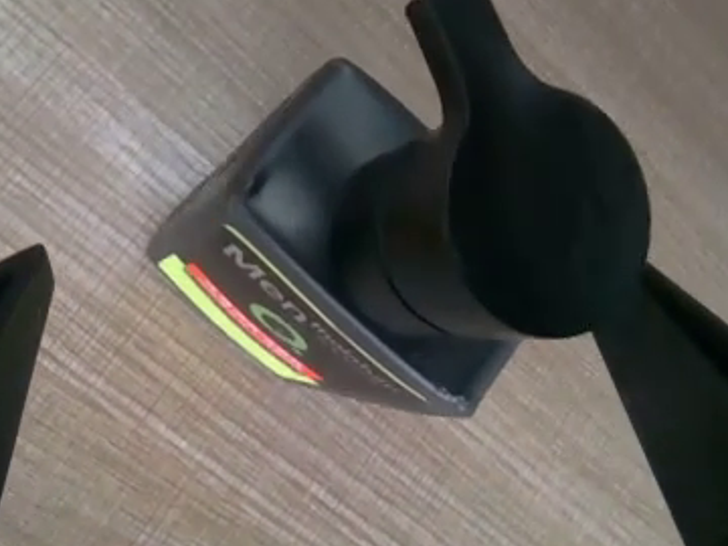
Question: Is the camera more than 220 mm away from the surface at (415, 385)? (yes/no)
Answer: No

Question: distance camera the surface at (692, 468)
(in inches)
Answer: Its depth is about 3.8 in.

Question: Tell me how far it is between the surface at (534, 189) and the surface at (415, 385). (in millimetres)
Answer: approx 46 mm

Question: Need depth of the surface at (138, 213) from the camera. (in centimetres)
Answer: About 19.2 cm from the camera.

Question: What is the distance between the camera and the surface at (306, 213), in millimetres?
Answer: It's 109 mm away.

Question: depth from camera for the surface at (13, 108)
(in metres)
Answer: Around 0.177 m.

